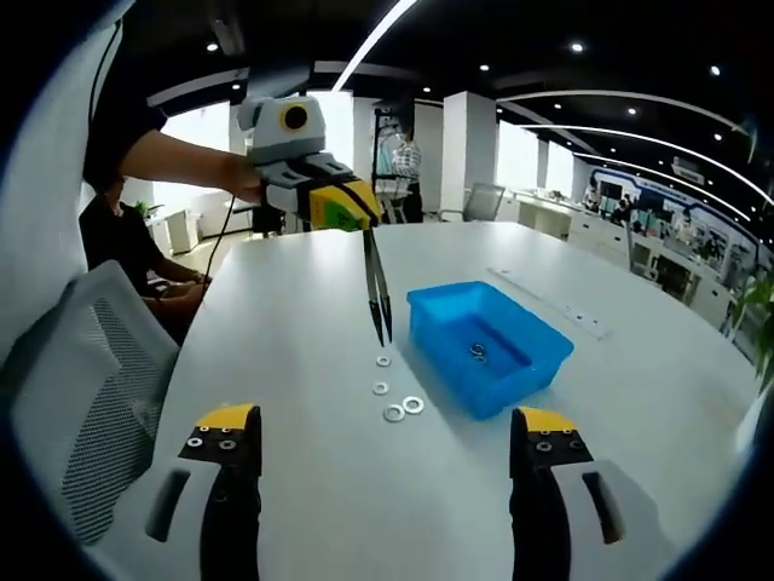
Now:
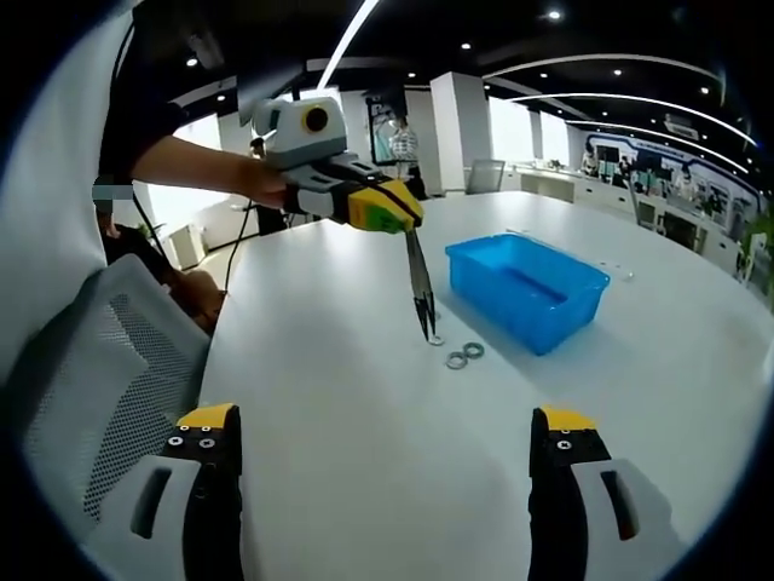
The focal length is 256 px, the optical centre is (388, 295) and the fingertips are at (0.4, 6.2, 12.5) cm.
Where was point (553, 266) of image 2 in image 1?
[520, 324]
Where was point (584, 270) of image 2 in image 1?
[549, 335]
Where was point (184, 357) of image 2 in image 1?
[153, 363]
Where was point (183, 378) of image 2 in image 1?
[151, 383]
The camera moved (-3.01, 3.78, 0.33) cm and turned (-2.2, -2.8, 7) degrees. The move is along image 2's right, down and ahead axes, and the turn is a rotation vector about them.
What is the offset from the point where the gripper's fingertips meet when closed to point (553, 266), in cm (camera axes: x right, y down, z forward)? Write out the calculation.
Match in image 1: (520, 324)
Lens distortion: too large to triangulate
Estimated depth ≈ 26.7 cm
Right of the camera ≈ 20.3 cm
Down from the camera ≈ -3.6 cm
Offset = (right, down, depth) − fingertips = (20.3, -3.6, 26.7) − (0.4, 6.2, 12.5) = (19.9, -9.8, 14.2) cm
Would the fingertips close on that exact spot? no
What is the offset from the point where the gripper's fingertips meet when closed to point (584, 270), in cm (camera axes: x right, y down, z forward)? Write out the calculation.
Match in image 1: (549, 335)
Lens distortion: too large to triangulate
Estimated depth ≈ 22.3 cm
Right of the camera ≈ 21.9 cm
Down from the camera ≈ -2.8 cm
Offset = (right, down, depth) − fingertips = (21.9, -2.8, 22.3) − (0.4, 6.2, 12.5) = (21.5, -9.0, 9.8) cm
Would the fingertips close on that exact spot? no
